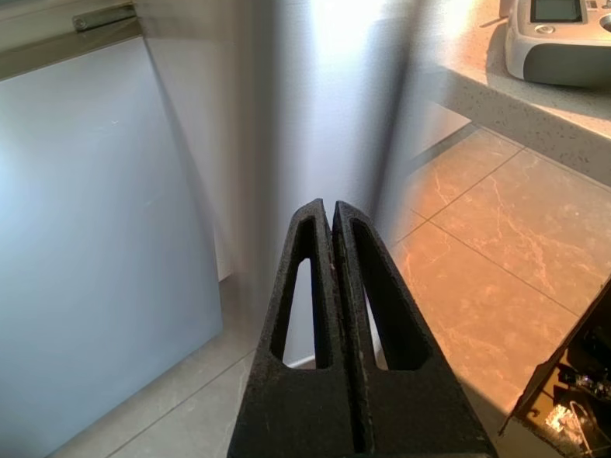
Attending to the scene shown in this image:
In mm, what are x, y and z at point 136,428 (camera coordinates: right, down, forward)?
(-363, 426, 1048)

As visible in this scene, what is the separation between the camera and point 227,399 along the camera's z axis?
3.634 ft

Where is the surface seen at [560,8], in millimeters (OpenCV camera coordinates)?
(246, -212, 489)

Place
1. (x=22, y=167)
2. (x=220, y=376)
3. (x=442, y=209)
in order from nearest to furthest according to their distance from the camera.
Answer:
(x=22, y=167), (x=220, y=376), (x=442, y=209)

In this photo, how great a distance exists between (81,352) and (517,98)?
31.84 inches

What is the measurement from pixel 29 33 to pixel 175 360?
0.753 meters

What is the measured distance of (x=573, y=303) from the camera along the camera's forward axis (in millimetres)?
1330

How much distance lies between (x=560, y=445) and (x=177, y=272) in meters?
0.877

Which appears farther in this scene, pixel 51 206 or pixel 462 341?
pixel 462 341

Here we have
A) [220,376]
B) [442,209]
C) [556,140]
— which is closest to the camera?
[556,140]

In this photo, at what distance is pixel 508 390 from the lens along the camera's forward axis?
3.770ft

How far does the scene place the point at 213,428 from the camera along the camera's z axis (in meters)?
1.058

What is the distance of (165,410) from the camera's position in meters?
1.080

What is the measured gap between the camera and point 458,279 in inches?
54.10

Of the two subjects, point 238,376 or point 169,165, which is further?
point 238,376

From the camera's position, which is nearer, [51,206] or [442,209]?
[51,206]

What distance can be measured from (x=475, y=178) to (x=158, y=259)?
1.159m

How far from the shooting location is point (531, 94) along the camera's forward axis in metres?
0.469

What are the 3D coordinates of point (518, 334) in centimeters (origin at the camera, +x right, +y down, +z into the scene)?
(52.8, 26.4, 125.5)

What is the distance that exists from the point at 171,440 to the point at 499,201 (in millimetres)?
1187

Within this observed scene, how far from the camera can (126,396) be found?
1060mm

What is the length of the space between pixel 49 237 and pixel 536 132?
64.4 centimetres

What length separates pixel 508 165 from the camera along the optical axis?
173.0 centimetres
